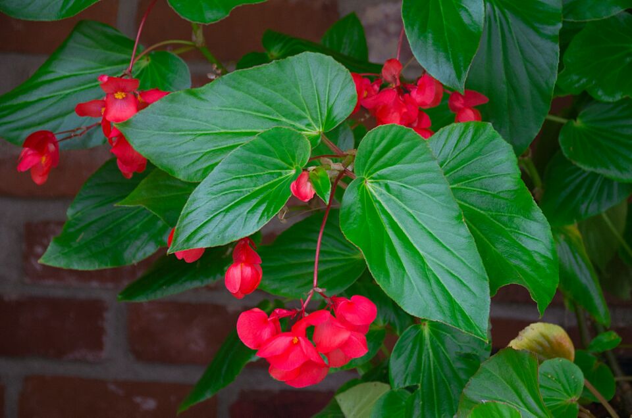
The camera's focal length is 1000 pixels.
Let me know the length of the flower cluster at [411, 99].
[A] 129 millimeters
[B] 85 millimeters
[C] 57 millimeters

[B] 85 millimeters

Does the red begonia flower at [39, 155] fit in 13 millimeters of space side to side?
[A] Yes
[B] No

[B] No

Which is at less depth: the green leaf at [240, 112] or the red begonia flower at [39, 155]?
[A] the green leaf
[B] the red begonia flower

[A] the green leaf

How broad is the drooping flower at [243, 269]?

23 millimeters

Roughly how long would you say the drooping flower at [243, 269] is?
[A] 118 millimeters
[B] 40 millimeters
[C] 69 millimeters

[B] 40 millimeters

How far off is the drooping flower at [243, 269] from the red begonia flower at [39, 155]?
[A] 490 millimeters
[B] 197 millimeters
[C] 311 millimeters

[B] 197 millimeters

